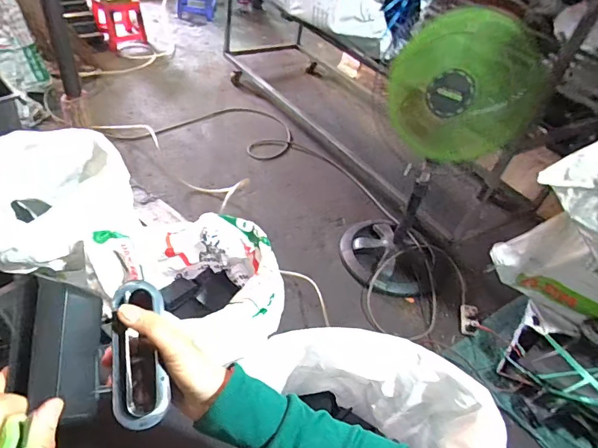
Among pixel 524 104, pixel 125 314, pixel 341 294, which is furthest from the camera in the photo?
pixel 341 294

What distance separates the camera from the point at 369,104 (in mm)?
2271

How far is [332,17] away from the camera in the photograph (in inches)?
67.74

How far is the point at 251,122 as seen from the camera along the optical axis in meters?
2.135

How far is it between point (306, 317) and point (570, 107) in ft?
3.459

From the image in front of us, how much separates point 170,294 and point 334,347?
52.4 cm

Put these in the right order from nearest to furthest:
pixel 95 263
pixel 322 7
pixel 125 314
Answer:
pixel 125 314, pixel 95 263, pixel 322 7

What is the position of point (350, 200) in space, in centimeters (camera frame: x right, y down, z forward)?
(21.8, -9.7, 192.3)

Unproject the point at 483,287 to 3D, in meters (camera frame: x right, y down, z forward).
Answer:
(0.678, 0.243, 1.641)

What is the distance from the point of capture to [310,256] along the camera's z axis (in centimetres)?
164.7

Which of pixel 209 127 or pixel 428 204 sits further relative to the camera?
pixel 209 127

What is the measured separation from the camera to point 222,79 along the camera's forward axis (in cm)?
241.6

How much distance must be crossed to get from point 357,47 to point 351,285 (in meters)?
0.896

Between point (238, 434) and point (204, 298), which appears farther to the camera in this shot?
point (204, 298)

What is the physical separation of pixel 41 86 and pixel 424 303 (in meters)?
2.055

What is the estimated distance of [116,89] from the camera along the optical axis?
2337mm

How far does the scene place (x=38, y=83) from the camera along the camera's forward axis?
215.9cm

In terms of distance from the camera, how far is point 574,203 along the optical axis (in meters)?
0.987

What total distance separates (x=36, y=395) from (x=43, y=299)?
0.065 meters

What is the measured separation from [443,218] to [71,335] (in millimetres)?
1623

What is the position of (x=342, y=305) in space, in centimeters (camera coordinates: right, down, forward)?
(15.0, 29.5, 152.9)

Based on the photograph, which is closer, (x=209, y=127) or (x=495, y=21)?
(x=495, y=21)

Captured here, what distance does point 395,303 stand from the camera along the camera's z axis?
1.532 m
